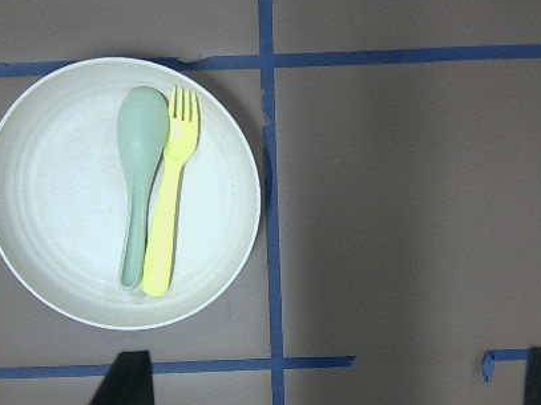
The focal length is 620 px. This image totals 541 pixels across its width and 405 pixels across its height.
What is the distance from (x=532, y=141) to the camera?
458 millimetres

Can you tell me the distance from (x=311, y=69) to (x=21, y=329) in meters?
0.307

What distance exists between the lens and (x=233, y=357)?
1.645ft

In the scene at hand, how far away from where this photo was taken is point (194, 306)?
0.472m

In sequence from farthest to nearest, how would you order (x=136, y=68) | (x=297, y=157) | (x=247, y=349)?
(x=247, y=349) > (x=297, y=157) > (x=136, y=68)

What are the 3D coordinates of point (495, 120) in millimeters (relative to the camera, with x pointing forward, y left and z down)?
(455, -166, -61)

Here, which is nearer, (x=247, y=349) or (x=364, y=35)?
(x=364, y=35)

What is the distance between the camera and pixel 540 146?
1.503ft

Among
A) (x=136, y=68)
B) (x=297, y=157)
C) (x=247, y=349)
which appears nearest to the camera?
(x=136, y=68)

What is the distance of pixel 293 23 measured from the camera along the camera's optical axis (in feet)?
1.467

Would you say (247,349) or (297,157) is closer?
(297,157)

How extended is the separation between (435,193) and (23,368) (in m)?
0.357

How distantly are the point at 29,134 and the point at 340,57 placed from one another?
0.232m

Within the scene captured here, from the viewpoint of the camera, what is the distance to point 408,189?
1.535 ft

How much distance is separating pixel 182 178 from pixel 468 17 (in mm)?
238

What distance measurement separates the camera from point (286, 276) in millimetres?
487

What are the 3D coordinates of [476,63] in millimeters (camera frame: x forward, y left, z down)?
(447, -149, -101)

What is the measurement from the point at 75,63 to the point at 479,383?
1.293ft

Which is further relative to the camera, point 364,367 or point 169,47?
point 364,367

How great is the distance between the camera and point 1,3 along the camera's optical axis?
0.451 m

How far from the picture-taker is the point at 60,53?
1.507ft

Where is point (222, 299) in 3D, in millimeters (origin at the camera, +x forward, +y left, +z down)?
(494, 38, 77)

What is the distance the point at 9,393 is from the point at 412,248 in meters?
0.346
